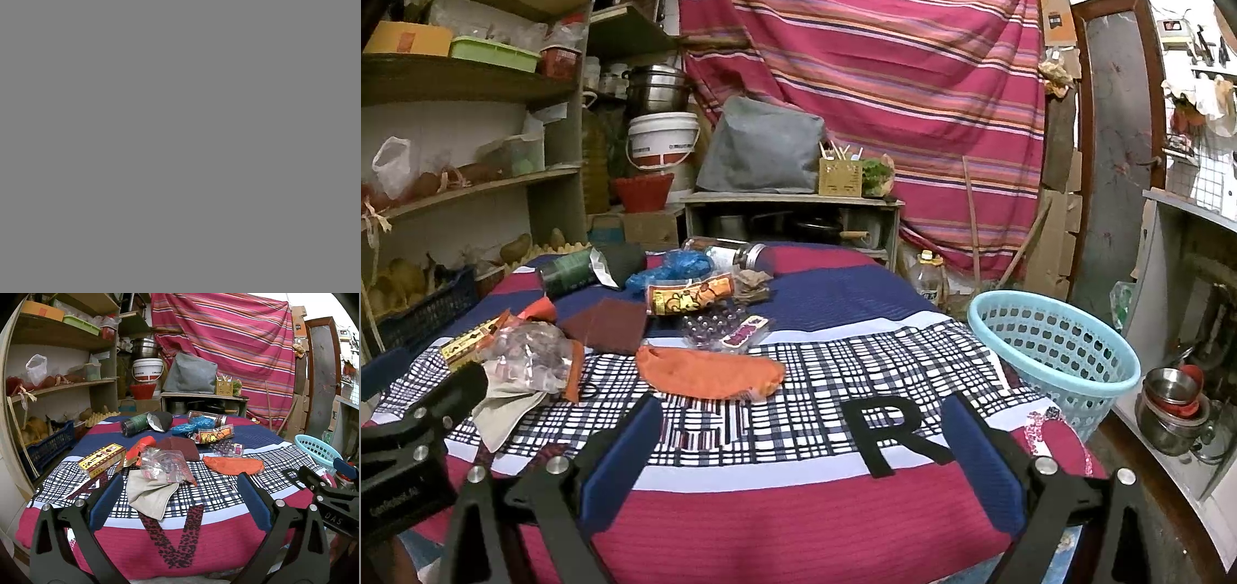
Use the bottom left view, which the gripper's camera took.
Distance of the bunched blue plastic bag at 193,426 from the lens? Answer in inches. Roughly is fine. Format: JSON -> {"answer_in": 16}
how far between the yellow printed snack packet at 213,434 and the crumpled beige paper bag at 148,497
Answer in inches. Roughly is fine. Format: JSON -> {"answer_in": 9}
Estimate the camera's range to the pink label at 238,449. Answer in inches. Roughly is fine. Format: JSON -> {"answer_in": 14}
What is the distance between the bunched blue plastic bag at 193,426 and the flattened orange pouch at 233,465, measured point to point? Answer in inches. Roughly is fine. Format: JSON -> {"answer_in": 7}
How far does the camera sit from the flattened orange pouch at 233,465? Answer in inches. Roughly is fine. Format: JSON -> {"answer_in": 11}
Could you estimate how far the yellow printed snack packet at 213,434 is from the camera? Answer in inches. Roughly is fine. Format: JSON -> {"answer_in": 14}
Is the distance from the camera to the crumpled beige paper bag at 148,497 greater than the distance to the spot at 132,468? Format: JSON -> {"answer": false}
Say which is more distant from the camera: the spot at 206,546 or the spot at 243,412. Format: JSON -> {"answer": "spot at 243,412"}
